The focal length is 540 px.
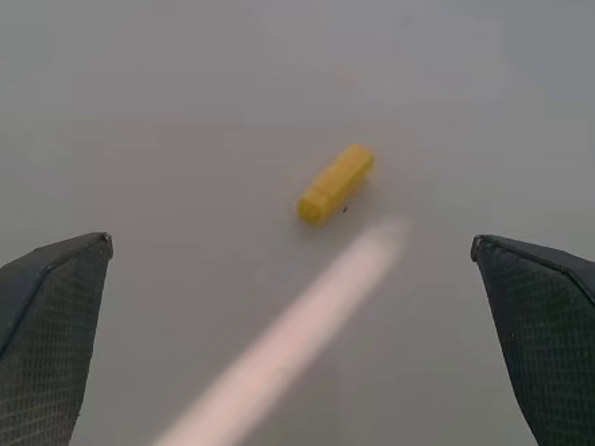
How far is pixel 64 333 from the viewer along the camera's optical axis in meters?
0.074

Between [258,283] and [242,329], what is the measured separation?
16mm

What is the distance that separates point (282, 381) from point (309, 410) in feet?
0.034

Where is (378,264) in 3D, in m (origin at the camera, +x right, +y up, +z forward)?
(0.025, -0.013, 0.171)

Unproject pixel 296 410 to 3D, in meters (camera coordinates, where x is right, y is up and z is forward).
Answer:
(-0.001, -0.047, 0.136)

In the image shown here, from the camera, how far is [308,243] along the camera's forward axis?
0.173 metres

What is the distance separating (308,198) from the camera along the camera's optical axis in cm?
17.3

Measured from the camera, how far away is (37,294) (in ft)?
0.219

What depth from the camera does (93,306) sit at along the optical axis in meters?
0.090

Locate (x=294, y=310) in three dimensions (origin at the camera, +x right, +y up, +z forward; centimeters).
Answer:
(-0.1, -2.5, 15.6)

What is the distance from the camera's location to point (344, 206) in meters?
0.185

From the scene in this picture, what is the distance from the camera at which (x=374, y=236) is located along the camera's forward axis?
178 mm

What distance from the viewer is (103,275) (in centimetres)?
9.5

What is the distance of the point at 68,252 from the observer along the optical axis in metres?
0.081

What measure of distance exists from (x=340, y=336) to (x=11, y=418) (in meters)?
0.104
